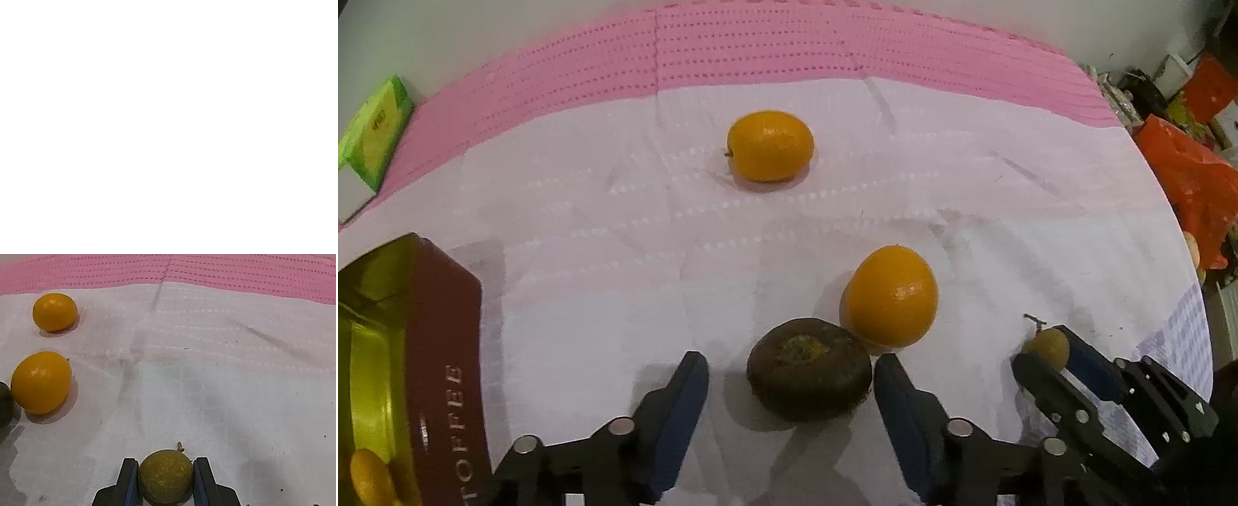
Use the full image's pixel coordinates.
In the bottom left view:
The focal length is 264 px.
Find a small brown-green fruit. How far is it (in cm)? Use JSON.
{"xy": [165, 478], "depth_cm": 10.2}
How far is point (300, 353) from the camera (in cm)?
18.0
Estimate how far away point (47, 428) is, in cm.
15.0
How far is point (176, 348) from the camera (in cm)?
18.7
